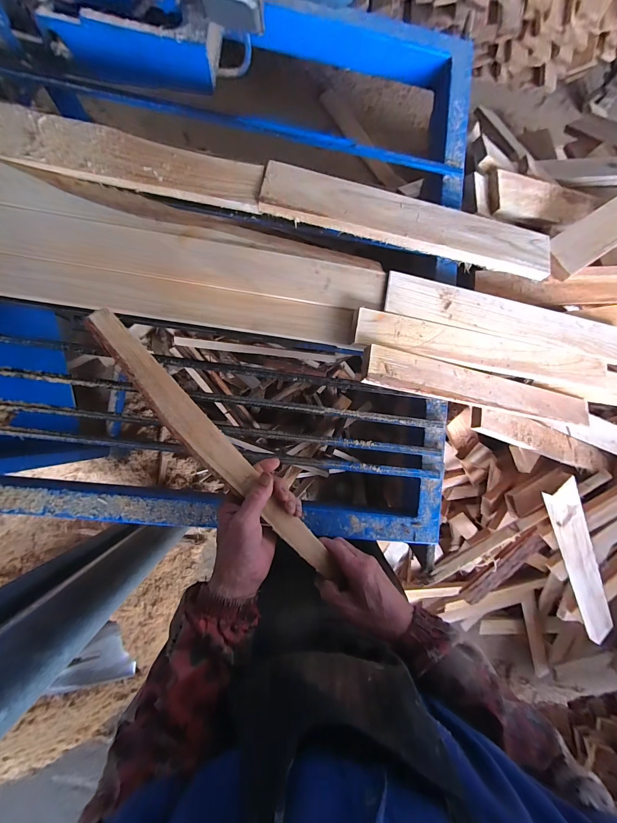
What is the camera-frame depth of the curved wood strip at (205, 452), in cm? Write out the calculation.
Edges: (89, 315), (329, 579)
Physical size parallel to the image plane ~ 41.3 cm
Size in the image = sqrt((329 - 89)**2 + (579 - 315)**2) = 357 px
Focal length ~ 320 px
Depth = focal length * physical size / size in the image = 320 * 41.3 / 357 = 37.0 cm
